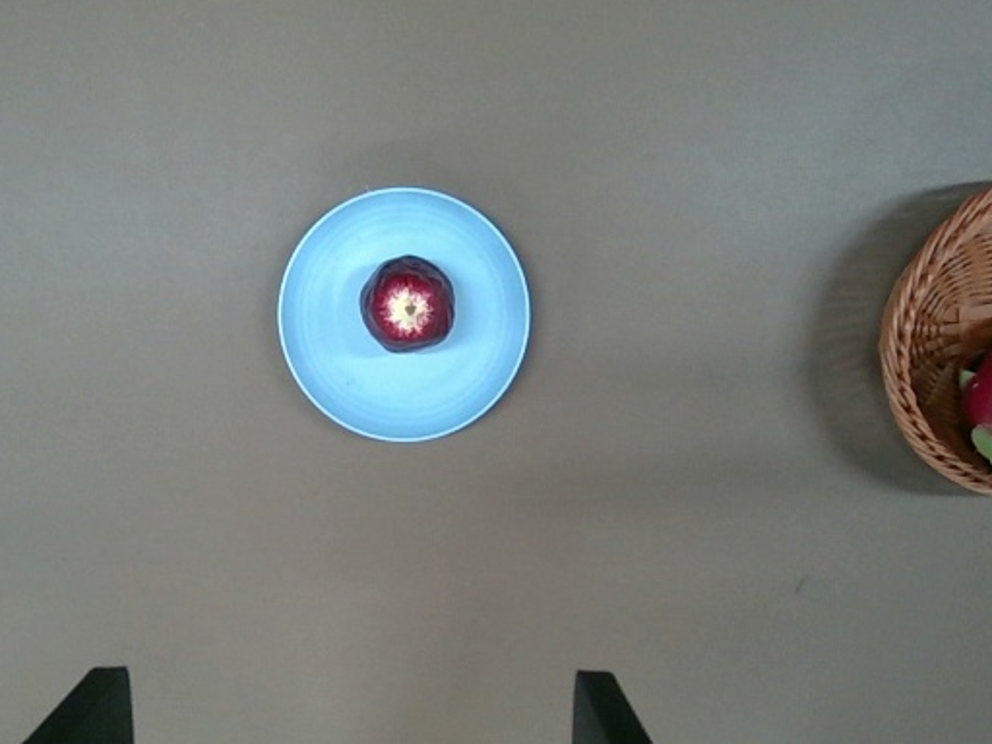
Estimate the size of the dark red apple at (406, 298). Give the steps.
Actual size ≈ 6.8 cm
Opposite edges: (406, 256), (406, 351)
Size in the image = 351 − 256 = 95 px
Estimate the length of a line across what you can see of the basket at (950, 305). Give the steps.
Actual size ≈ 18.9 cm
Opposite edges: (946, 221), (946, 475)
Size in the image = 475 − 221 = 254 px
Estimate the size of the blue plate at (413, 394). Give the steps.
Actual size ≈ 19.9 cm
Opposite edges: (404, 188), (404, 440)
Size in the image = 440 − 188 = 252 px
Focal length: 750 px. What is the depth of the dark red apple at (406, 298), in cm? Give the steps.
Distance = focal length × actual size ÷ size in the image = 750 × 6.8 ÷ 95 = 53.7 cm
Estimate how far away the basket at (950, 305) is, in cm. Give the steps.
Distance = focal length × actual size ÷ size in the image = 750 × 18.9 ÷ 254 = 55.8 cm
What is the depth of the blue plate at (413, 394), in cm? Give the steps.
Distance = focal length × actual size ÷ size in the image = 750 × 19.9 ÷ 252 = 59.2 cm
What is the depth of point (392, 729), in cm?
69.7
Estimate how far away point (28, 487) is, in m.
0.662
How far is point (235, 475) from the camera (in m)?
0.652
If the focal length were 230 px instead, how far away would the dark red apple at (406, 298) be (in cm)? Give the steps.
Distance = focal length × actual size ÷ size in the image = 230 × 6.8 ÷ 95 = 16.5 cm
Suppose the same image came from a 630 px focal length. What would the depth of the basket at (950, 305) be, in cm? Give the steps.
Distance = focal length × actual size ÷ size in the image = 630 × 18.9 ÷ 254 = 46.9 cm
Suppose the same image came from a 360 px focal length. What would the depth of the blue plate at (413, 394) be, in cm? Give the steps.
Distance = focal length × actual size ÷ size in the image = 360 × 19.9 ÷ 252 = 28.4 cm
